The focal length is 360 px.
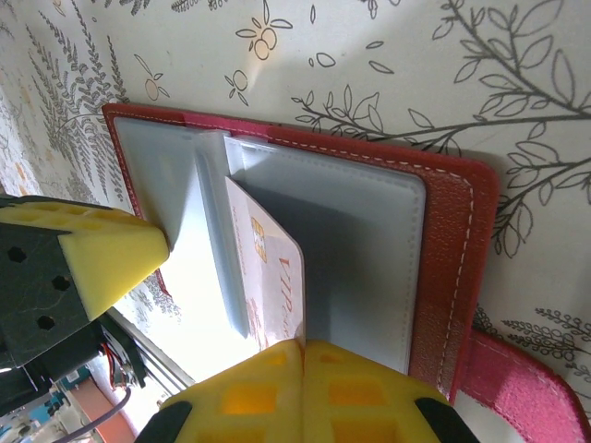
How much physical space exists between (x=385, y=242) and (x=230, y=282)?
72 mm

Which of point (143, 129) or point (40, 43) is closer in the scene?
point (143, 129)

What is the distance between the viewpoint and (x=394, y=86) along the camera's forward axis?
0.239ft

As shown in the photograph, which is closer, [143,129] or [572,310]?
[572,310]

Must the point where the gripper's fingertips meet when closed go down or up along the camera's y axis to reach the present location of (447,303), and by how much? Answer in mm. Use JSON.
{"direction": "up", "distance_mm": 17}

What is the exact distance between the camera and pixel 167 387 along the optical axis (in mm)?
337

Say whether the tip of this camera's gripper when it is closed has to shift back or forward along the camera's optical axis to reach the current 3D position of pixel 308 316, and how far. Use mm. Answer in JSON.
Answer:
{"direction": "forward", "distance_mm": 25}

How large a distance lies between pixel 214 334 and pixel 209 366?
0.047 meters

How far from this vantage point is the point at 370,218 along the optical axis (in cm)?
8.5

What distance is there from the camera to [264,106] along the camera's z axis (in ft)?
0.327

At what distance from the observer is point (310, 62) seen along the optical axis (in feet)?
0.274

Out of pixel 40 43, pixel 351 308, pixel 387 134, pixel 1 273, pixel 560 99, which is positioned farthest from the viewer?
pixel 40 43

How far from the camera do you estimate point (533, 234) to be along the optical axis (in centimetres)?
6.7

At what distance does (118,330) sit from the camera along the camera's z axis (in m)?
0.365

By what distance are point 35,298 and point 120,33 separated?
10.3 centimetres

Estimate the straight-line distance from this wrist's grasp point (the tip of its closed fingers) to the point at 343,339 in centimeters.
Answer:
2.1

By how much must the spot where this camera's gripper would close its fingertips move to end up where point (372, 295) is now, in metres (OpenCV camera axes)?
(0.018, -0.016, 0.001)

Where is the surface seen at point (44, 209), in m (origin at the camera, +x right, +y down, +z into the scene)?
(-0.112, -0.005, 0.157)

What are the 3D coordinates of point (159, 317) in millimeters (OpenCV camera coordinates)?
(-99, 68, 255)

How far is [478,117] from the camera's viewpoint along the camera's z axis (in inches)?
2.55

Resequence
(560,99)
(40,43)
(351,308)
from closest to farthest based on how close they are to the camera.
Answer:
(560,99) < (351,308) < (40,43)

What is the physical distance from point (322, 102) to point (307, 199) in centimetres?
2.5

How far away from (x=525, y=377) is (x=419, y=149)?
2.18 inches

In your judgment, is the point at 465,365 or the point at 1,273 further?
the point at 1,273

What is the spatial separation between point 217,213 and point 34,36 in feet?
0.539

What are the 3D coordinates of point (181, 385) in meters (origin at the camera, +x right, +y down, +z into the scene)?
(-0.097, 0.136, 0.297)

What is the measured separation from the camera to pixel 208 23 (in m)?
0.101
